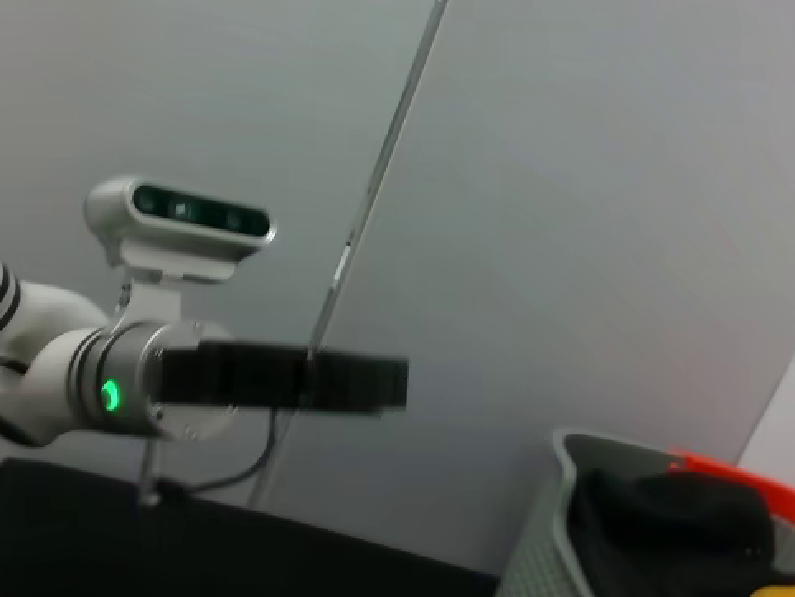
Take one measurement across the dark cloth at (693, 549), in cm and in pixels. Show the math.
Real span ≈ 12.8 cm
Edge pixels: (574, 549), (774, 549)
Span in pixels = 774 − 574 = 200 px
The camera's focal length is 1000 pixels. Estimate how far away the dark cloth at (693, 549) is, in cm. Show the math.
Distance from the camera = focal length × real span ÷ span in pixels = 1000 × 12.8 ÷ 200 = 64.0 cm
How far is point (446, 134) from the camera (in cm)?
75.4
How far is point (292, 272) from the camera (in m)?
0.778
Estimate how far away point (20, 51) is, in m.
0.713
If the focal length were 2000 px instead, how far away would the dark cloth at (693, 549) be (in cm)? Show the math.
Distance from the camera = focal length × real span ÷ span in pixels = 2000 × 12.8 ÷ 200 = 128.0 cm
